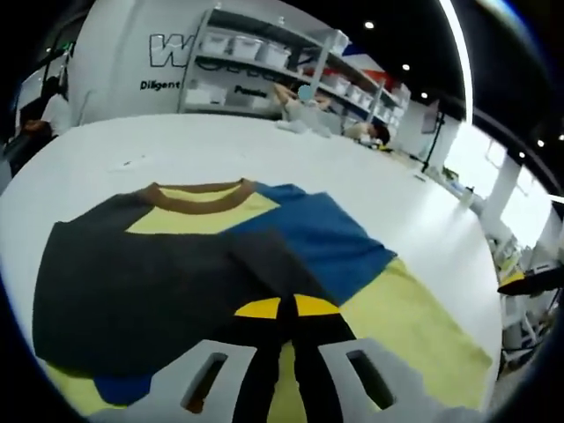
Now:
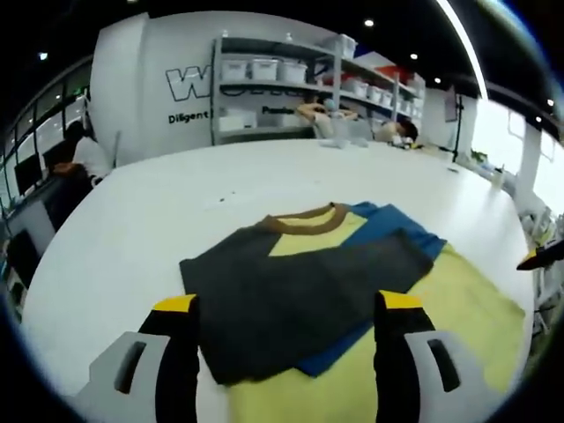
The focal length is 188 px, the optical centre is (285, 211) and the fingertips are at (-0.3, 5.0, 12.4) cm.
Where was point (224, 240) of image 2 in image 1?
[98, 205]
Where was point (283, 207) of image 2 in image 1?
[183, 178]
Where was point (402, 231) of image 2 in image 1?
[325, 227]
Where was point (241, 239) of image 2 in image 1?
[111, 206]
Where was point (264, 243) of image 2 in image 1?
[130, 215]
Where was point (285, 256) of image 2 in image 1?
[141, 235]
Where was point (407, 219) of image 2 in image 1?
[341, 215]
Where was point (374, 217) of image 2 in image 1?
[290, 204]
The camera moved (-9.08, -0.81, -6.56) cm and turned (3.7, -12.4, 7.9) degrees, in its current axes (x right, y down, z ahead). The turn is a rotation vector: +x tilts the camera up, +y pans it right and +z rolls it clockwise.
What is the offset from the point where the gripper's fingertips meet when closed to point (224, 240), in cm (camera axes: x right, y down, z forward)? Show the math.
Same point in image 1: (98, 205)
Lens distortion: too large to triangulate
Depth ~ 23.1 cm
Right of the camera ~ -8.0 cm
Down from the camera ~ 3.8 cm
From the fingertips = (right, down, depth) - fingertips = (-8.0, 3.8, 23.1) - (-0.3, 5.0, 12.4) = (-7.7, -1.2, 10.7) cm
Between the fingers? no
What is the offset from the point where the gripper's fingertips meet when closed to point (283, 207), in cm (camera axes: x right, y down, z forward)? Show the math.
Same point in image 1: (183, 178)
Lens distortion: too large to triangulate
Depth ~ 32.1 cm
Right of the camera = (x - centre x) * depth / focal length = (283 - 285) * 32.1 / 188 = -0.3 cm
Down from the camera = (y - centre y) * depth / focal length = (207 - 211) * 32.1 / 188 = -0.7 cm
From the fingertips = (right, down, depth) - fingertips = (-0.3, -0.7, 32.1) - (-0.3, 5.0, 12.4) = (0.0, -5.7, 19.7) cm
Between the fingers? no
